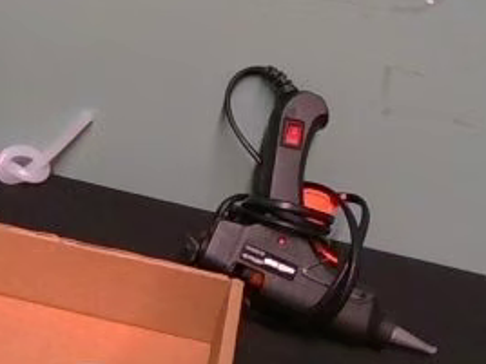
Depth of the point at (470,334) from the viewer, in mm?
Around 389 mm.

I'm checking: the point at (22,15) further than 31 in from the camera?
No.

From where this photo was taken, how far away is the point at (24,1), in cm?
Around 38.0 cm.

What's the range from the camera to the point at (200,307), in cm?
Around 33.0 cm.

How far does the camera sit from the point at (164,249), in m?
Around 0.397 m.

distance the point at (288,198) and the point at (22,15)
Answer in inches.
Around 6.9 in.

